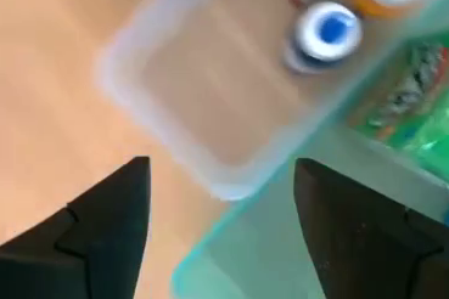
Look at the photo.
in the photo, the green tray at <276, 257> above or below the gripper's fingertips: Below.
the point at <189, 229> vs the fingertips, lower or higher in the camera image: Lower.
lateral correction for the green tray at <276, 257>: Right.
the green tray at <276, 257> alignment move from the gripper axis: 2.2 in right, then 6.1 in down.
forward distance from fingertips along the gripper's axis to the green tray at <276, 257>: 5.7 in.
